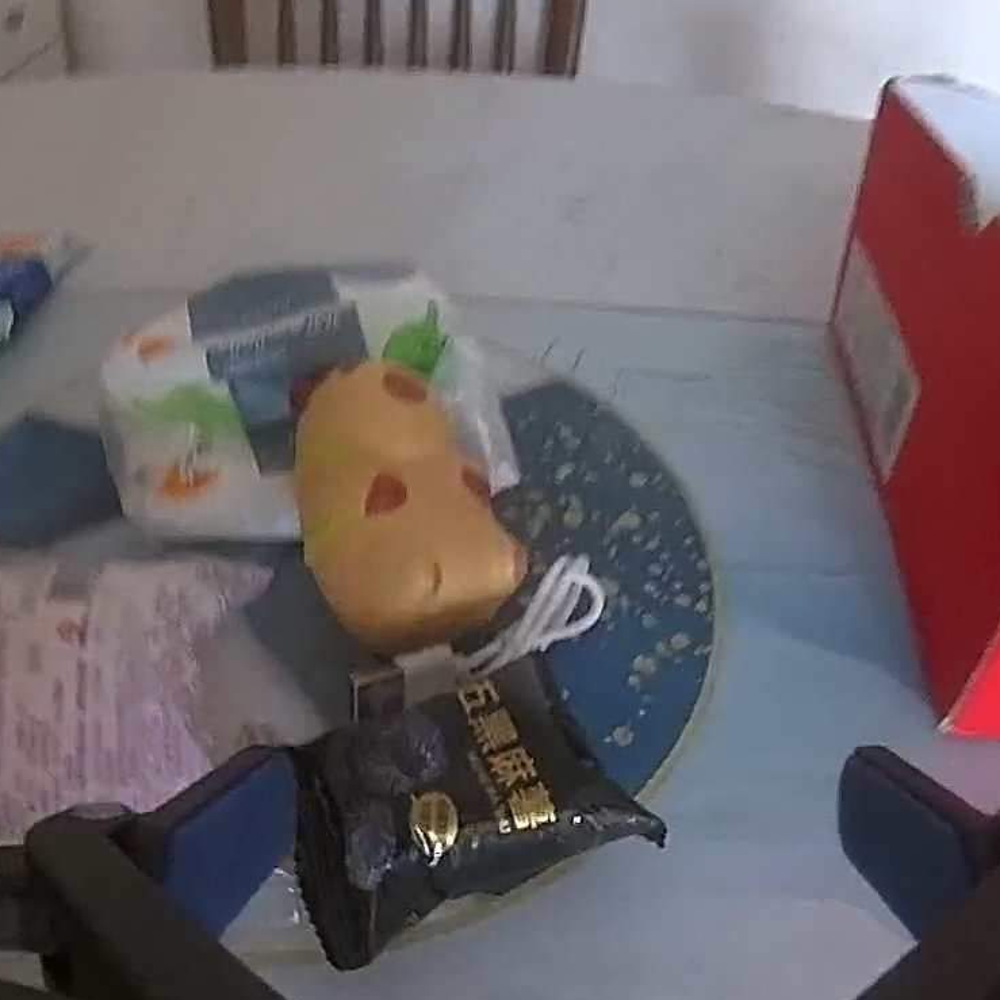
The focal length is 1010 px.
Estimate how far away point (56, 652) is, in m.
0.186
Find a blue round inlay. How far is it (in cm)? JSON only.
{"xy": [650, 547], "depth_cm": 29.3}
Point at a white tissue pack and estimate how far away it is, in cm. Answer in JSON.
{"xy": [242, 413], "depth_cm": 27.4}
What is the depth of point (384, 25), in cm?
110.8
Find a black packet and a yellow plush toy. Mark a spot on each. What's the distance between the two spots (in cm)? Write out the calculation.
Black packet: at (447, 801), depth ≈ 18.9 cm
Yellow plush toy: at (402, 521), depth ≈ 22.8 cm
Offset across the image ≈ 5.6 cm
Depth offset = 22.8 - 18.9 = 3.9 cm
Straight-line distance = sqrt(offset across the image^2 + depth offset^2) = sqrt(5.6^2 + 3.9^2) = 6.8 cm
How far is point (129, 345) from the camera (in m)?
0.272
